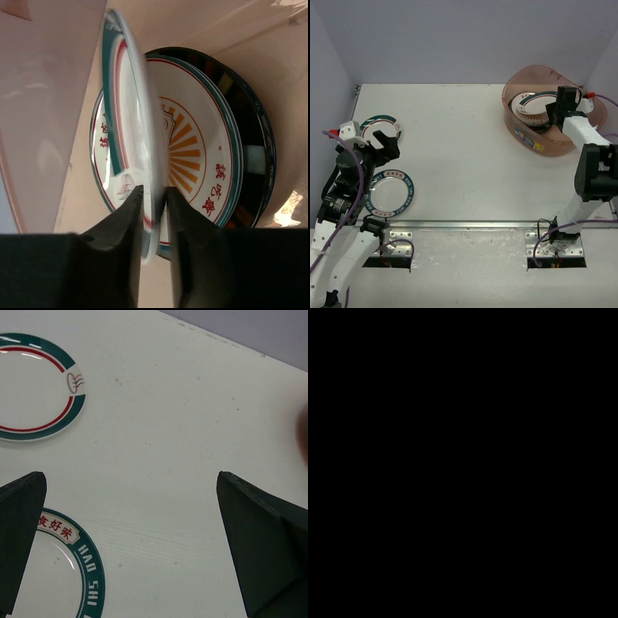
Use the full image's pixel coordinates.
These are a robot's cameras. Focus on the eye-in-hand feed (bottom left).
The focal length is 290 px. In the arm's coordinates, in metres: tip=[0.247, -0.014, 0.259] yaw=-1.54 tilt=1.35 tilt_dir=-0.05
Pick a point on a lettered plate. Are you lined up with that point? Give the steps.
Lettered plate: at (72, 560)
Going straight down, the gripper lands at: (71, 542)
Gap right in the image: about 0.004 m
Gap up in the image: about -0.022 m
Image right, in the arm's axes = (cos(yaw), sin(yaw)) = (cos(-1.54), sin(-1.54)) = (0.031, -1.000)
Image up, in the arm's axes = (-sin(yaw), cos(yaw)) = (1.000, 0.031)
Move = gap right * image right + gap up * image up = 0.004 * (0.031, -1.000) + (-0.022) * (1.000, 0.031) = (-0.022, -0.005) m
Target = tip + move = (0.247, -0.014) + (-0.022, -0.005) = (0.225, -0.019) m
Length of the move = sqrt((-0.022)^2 + (-0.005)^2) = 0.023 m
Lined up (within 0.02 m)? 0.023 >= 0.02, so no
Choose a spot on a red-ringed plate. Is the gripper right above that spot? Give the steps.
Red-ringed plate: at (16, 387)
Going straight down, the gripper lands at: (71, 542)
Gap right in the image: about -0.107 m
Gap up in the image: about 0.226 m
Image right, in the arm's axes = (cos(yaw), sin(yaw)) = (cos(-1.54), sin(-1.54)) = (0.031, -1.000)
Image up, in the arm's axes = (-sin(yaw), cos(yaw)) = (1.000, 0.031)
Move = gap right * image right + gap up * image up = -0.107 * (0.031, -1.000) + 0.226 * (1.000, 0.031) = (0.223, 0.114) m
Target = tip + move = (0.247, -0.014) + (0.223, 0.114) = (0.470, 0.100) m
Length of the move = sqrt(0.223^2 + 0.114^2) = 0.250 m
Lined up (within 0.02 m)? 0.250 >= 0.02, so no
